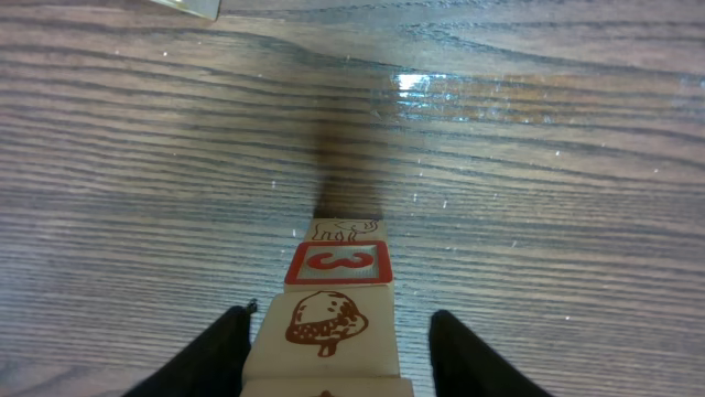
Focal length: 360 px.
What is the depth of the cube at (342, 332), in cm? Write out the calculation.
Actual size: about 3.0 cm
Edges: (257, 336), (395, 331)
Size in the image = sqrt((395 - 257)^2 + (336 - 331)^2) = 138 px
Depth = focal length * actual size / size in the image = 360 * 3.0 / 138 = 7.8 cm
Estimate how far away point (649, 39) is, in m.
0.132
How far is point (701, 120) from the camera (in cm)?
13.9
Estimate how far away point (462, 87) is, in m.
0.138
